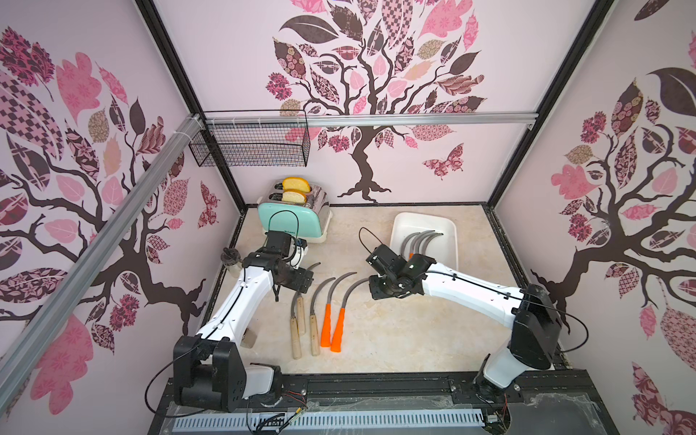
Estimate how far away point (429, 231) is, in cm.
112.8
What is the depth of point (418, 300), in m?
0.938
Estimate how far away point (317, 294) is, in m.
0.951
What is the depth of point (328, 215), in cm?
115.4
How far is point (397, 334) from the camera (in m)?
0.865
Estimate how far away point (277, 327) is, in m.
0.881
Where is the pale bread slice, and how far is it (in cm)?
(293, 196), 99.8 cm
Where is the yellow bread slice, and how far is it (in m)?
(291, 182), 1.017 m
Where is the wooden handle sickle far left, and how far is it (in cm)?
(296, 343), 83.6 cm
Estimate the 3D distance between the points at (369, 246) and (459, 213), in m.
0.451
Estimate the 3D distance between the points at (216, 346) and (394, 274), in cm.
38.2
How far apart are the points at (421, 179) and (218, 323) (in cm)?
99.9
